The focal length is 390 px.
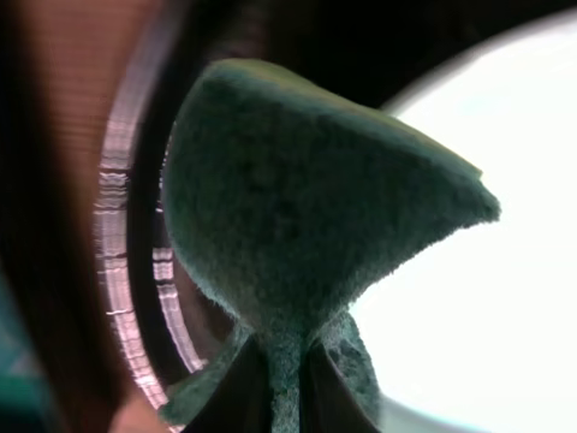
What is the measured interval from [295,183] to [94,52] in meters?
0.091

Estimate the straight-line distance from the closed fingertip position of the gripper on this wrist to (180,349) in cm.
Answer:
10.8

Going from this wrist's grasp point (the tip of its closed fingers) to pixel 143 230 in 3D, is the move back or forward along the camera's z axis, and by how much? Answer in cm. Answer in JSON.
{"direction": "forward", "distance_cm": 6.2}

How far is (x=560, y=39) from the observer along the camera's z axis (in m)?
0.107

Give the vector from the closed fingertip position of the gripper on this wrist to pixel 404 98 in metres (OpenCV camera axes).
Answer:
(0.039, -0.072, 0.030)

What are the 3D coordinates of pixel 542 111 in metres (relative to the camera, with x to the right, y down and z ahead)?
(0.075, -0.031, 0.116)

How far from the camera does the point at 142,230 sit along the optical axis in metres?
0.157

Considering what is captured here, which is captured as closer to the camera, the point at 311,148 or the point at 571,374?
the point at 311,148

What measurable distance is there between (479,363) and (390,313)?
45 millimetres

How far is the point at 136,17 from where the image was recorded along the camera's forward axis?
0.123 metres

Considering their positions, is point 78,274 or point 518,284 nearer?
point 518,284

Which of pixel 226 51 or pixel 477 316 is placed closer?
pixel 226 51

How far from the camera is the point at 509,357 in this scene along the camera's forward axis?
0.160 meters

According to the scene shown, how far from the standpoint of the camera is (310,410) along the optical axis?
0.062 metres

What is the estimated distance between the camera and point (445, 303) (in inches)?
5.99

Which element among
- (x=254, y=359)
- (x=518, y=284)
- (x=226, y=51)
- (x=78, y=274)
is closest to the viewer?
(x=254, y=359)

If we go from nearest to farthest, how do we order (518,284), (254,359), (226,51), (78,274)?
(254,359) → (226,51) → (518,284) → (78,274)

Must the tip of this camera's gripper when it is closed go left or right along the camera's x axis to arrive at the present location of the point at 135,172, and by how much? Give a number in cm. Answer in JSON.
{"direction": "left", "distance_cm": 5.6}

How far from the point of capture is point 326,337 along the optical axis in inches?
3.68

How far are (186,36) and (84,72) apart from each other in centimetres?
4.1

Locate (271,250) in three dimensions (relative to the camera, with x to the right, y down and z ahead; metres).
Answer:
(-0.004, 0.008, 0.091)

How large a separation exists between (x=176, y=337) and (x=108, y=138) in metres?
0.096

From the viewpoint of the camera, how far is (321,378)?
70mm

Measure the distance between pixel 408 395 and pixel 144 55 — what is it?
6.93 inches

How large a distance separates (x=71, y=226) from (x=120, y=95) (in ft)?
0.202

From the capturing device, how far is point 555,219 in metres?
0.130

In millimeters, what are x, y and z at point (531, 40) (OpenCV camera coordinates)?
(67, -49, 108)
